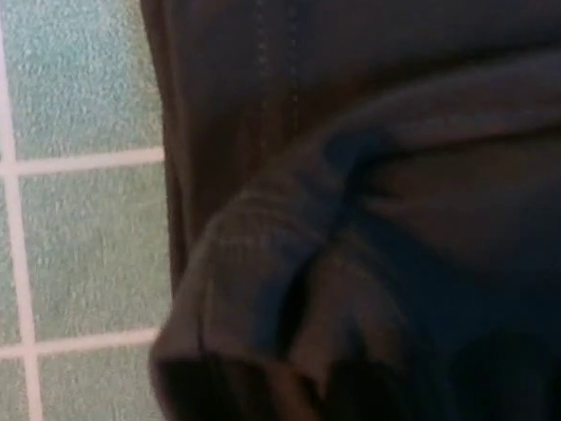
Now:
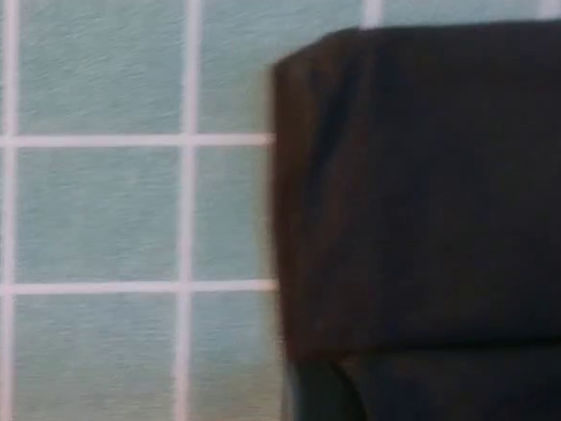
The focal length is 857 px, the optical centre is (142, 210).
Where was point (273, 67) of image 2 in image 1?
out of view
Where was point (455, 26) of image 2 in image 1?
out of view
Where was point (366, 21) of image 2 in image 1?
out of view
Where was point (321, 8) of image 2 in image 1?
out of view
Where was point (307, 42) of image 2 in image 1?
out of view
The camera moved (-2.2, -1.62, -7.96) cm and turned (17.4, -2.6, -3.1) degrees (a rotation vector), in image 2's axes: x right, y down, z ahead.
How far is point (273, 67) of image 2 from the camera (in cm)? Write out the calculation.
Match in image 1: out of view, so can't triangulate
Depth by eye ≈ 23.6 cm
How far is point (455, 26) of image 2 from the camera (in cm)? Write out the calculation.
Match in image 1: out of view, so can't triangulate
Depth by eye ≈ 23.8 cm
